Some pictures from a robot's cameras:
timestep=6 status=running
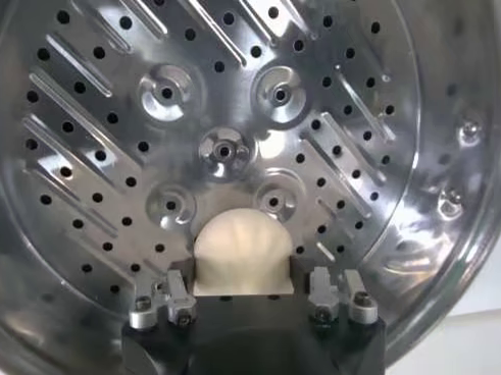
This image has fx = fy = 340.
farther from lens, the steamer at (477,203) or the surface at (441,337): the surface at (441,337)
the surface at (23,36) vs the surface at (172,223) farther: the surface at (172,223)
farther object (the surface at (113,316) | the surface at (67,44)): the surface at (113,316)
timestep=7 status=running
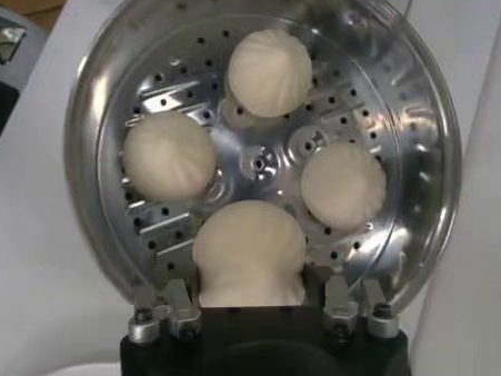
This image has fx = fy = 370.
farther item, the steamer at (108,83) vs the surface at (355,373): the steamer at (108,83)
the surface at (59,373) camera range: 39 cm
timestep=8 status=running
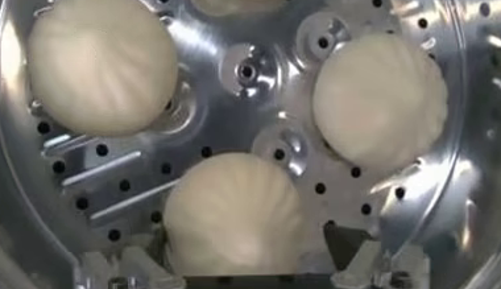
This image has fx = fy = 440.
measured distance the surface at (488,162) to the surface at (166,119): 18 cm
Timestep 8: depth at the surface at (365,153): 24 cm
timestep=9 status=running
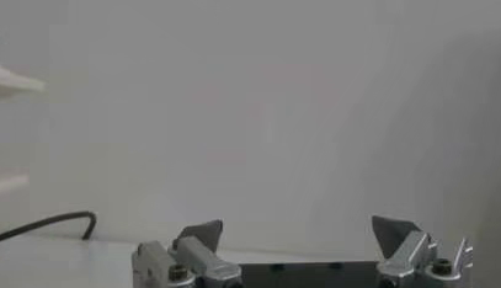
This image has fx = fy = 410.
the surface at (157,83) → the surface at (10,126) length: 19 cm
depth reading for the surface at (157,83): 54 cm
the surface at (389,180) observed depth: 58 cm
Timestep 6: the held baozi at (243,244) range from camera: 23 cm
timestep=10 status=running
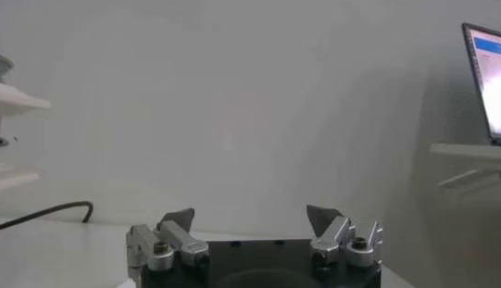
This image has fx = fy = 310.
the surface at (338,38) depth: 59 cm
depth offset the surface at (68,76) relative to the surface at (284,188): -9 cm
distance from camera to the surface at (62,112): 50 cm
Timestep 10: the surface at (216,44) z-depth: 54 cm
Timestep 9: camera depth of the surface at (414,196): 59 cm
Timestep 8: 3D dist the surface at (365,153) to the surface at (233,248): 9 cm
